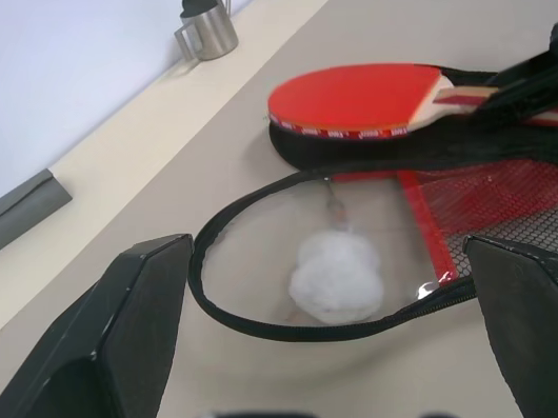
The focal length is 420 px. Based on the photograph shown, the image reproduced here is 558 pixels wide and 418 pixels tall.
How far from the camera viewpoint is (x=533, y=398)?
0.239ft

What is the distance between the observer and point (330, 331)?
0.198 meters

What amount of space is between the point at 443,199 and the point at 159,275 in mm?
237

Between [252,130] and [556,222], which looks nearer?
[556,222]

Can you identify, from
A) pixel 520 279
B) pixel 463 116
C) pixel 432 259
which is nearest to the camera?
pixel 520 279

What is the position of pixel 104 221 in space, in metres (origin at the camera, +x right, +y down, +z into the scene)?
(-0.178, 0.013, 0.432)

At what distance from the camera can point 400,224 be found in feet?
0.942

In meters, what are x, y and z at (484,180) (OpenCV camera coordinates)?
(0.142, -0.020, 0.280)

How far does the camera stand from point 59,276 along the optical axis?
1.276 feet

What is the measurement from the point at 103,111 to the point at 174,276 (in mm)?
619

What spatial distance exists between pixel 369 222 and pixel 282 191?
0.086m

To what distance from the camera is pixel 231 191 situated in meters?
0.390

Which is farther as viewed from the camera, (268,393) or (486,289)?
(268,393)

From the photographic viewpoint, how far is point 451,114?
322 mm

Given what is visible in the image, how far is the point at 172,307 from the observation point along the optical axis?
3.46 inches

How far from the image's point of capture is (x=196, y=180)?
42.4 centimetres

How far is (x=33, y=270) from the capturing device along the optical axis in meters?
0.415

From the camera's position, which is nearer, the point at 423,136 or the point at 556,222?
the point at 556,222

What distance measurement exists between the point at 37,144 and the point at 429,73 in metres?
0.502

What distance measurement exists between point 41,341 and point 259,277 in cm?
23.9

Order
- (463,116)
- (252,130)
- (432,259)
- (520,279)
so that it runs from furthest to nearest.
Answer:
(252,130)
(463,116)
(432,259)
(520,279)

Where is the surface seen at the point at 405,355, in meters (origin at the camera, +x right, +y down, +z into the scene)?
(0.071, 0.082, 0.228)

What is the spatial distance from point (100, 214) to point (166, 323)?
399mm
